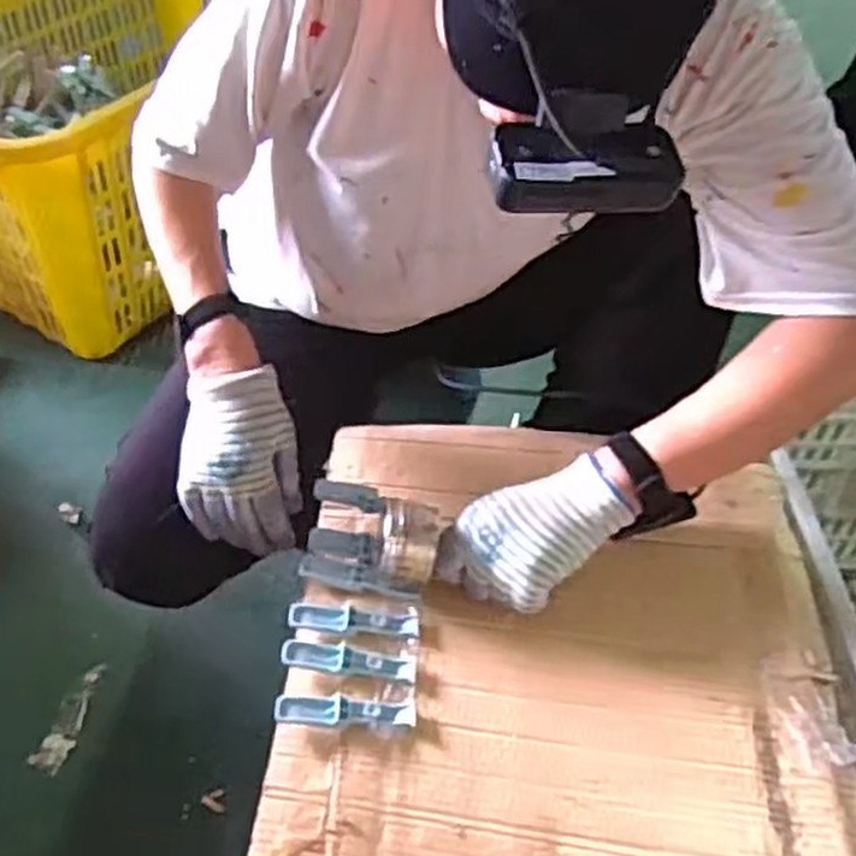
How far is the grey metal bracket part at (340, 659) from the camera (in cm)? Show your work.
Opposite edges: (281, 652), (416, 668)
True span ≈ 10.0 cm
Span in the image = √((416 - 281)² + (668 - 652)²) = 136 px
Focal length ≈ 910 px
Distance from the camera = focal length · true span / span in the image = 910 · 10.0 / 136 = 66.9 cm
